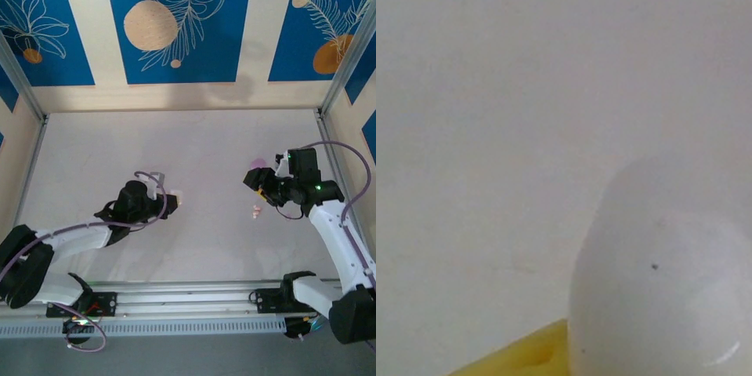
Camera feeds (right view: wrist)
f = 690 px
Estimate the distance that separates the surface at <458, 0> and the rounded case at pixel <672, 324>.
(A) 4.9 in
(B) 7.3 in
(B)
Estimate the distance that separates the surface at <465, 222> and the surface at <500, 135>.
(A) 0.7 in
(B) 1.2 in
(B)
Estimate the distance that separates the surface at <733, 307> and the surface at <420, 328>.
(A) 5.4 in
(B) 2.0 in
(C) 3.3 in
(A)
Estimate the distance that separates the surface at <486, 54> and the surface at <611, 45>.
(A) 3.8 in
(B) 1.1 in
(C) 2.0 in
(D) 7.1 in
(C)
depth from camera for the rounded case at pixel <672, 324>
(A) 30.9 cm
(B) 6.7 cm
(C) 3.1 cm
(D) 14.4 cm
(B)
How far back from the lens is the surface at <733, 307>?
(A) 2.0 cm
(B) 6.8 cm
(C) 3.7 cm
(B)
